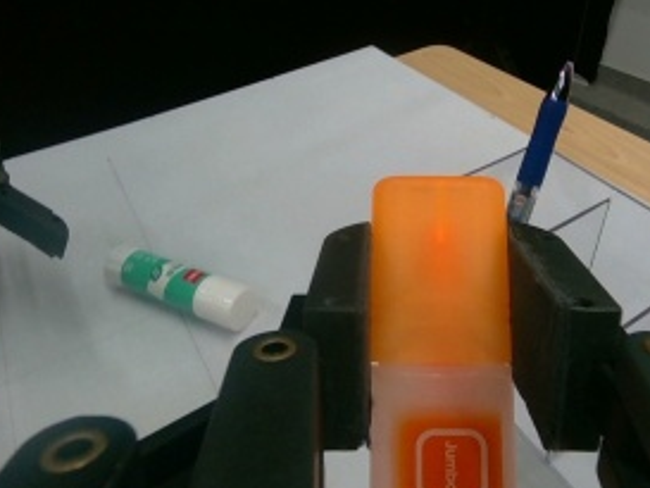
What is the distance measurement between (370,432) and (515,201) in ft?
0.574

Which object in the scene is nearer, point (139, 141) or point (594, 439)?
point (594, 439)

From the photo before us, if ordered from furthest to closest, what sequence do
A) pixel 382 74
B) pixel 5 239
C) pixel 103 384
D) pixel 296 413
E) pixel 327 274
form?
1. pixel 382 74
2. pixel 5 239
3. pixel 103 384
4. pixel 327 274
5. pixel 296 413

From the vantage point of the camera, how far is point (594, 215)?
0.199 metres

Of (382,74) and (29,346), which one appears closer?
(29,346)

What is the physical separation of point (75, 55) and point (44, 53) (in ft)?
0.128

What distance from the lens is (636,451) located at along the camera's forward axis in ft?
0.194

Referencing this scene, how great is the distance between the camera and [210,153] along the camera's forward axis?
448 millimetres

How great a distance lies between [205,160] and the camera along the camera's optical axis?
44.1 centimetres

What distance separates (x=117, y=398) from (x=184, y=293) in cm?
6.2

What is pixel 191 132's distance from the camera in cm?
47.8

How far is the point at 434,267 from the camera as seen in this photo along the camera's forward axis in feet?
0.259

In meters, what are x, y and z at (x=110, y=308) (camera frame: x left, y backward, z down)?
(0.128, -0.332, 0.039)

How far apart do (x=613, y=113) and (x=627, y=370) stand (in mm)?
1830

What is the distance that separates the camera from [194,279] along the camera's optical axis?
303 millimetres

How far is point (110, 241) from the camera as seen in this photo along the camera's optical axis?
0.379 metres

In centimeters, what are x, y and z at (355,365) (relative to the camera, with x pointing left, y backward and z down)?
(-0.4, -7.0, 1.6)

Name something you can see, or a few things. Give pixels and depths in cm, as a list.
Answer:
- orange-capped marker [439, 310]: 7.7 cm
